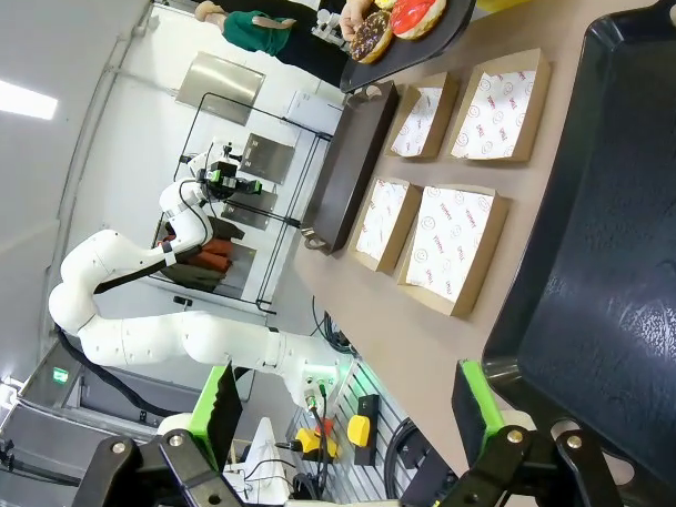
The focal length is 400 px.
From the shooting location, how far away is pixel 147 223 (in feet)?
12.74

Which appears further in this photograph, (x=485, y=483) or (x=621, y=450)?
(x=621, y=450)

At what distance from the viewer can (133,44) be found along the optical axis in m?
3.43

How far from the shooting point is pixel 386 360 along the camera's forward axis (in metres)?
0.55

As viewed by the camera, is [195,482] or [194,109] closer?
[195,482]

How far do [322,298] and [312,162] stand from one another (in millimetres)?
3543

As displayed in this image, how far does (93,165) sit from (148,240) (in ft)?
3.28

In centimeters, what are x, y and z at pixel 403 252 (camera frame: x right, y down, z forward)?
(9.9, -0.2, 60.3)

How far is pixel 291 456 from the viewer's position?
0.98m

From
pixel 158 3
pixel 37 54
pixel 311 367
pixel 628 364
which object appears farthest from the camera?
pixel 158 3

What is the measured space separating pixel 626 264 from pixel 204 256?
13.460 ft

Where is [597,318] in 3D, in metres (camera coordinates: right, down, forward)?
(0.209, 0.052, 0.274)

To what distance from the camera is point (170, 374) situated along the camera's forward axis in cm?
408.8

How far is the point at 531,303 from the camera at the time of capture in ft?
1.11

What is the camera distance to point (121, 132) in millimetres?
3593

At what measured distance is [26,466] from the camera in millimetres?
428

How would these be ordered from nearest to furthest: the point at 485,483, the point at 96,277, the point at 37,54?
the point at 485,483 → the point at 96,277 → the point at 37,54

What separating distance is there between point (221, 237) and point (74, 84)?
213.8 cm

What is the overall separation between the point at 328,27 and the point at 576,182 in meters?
2.78

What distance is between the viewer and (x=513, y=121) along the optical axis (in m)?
0.44

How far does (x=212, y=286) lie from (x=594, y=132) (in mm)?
4187

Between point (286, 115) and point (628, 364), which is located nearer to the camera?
point (628, 364)

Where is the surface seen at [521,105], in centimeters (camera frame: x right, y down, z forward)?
(21.9, -17.7, 42.6)
